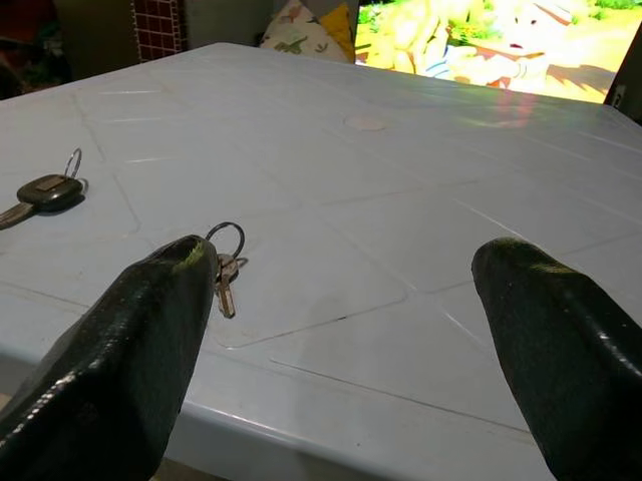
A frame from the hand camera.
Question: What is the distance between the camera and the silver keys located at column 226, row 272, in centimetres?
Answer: around 24.0 cm

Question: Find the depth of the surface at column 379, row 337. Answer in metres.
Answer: around 0.210 m

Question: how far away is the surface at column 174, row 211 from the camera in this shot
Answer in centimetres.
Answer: around 29.8 cm

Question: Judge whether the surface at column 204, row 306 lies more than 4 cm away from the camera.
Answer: yes

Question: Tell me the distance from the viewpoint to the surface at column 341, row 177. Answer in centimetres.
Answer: around 37.0 cm

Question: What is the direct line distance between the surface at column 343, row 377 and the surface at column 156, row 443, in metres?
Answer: around 0.130 m

